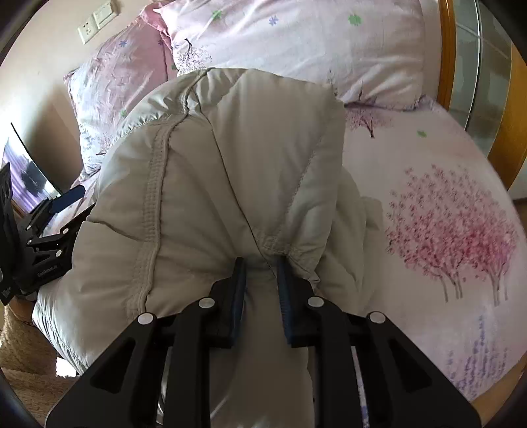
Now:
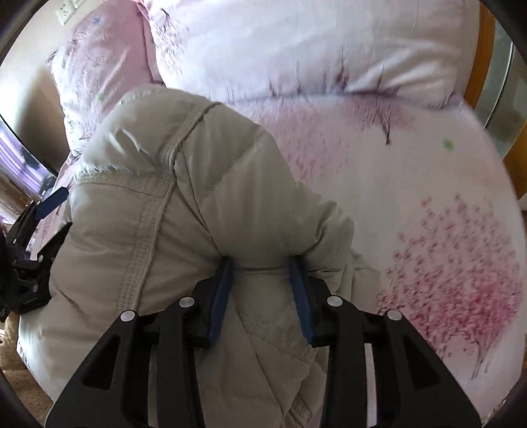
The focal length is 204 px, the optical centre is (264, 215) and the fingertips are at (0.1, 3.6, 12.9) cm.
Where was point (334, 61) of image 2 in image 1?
[325, 82]
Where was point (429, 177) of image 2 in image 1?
[409, 155]
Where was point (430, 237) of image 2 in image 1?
[417, 193]
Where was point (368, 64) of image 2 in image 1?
[350, 81]
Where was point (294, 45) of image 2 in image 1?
[295, 71]
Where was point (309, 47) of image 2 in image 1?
[306, 73]
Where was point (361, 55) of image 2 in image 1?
[345, 75]
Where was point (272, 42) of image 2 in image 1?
[278, 69]
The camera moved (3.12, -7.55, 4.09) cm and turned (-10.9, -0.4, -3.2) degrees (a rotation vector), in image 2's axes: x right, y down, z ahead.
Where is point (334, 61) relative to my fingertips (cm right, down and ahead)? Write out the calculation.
In image 1: (325, 82)
Lens distortion: large, but it mostly cancels out here
Corrected for the turn = (325, 82) rotated by (10.9, 0.4, 3.2) degrees = (346, 22)
Disparity in y = 22 - 61 = -39 px
Pixels from centre = 22 - 215 = -193 px
Depth = (focal length · move down - pixels from centre · move ahead) / disparity = (204 · (-7.55) - (-193) · 4.09) / (-39) = (-1540.2 - (-789.37)) / (-39) = -750.83 / (-39) = 19.3 cm
Right of the camera ≈ 8.9 cm
Down from the camera ≈ -19.7 cm
Offset = (right, down, depth) - fingertips = (8.9, -19.7, 19.3) - (0.1, 3.6, 12.9) = (8.8, -23.3, 6.4) cm
Would closing now pinch that exact spot? no
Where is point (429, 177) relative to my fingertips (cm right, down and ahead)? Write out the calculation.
In image 1: (409, 155)
Lens distortion: too large to triangulate
Estimated depth ≈ 17.0 cm
Right of the camera ≈ 18.7 cm
Down from the camera ≈ -4.3 cm
Offset = (right, down, depth) - fingertips = (18.7, -4.3, 17.0) - (0.1, 3.6, 12.9) = (18.6, -7.9, 4.1) cm
Would closing now pinch that exact spot? no
